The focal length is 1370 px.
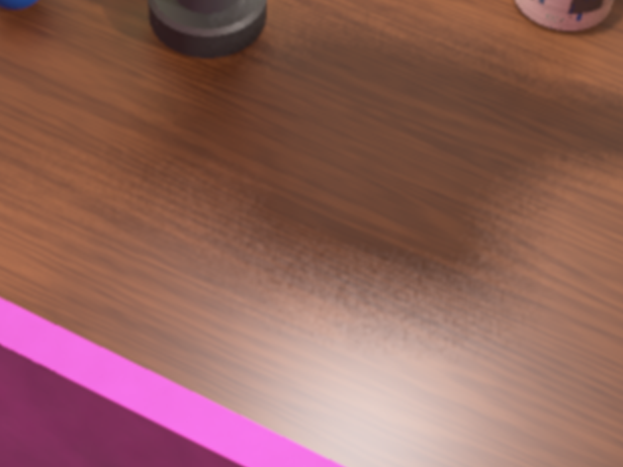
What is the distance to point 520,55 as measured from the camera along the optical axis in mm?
1150

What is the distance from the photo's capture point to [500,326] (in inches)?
39.30

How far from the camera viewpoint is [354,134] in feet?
3.583

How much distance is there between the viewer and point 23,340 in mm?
618

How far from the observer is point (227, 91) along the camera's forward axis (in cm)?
111.1

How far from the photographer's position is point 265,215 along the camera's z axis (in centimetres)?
104.3
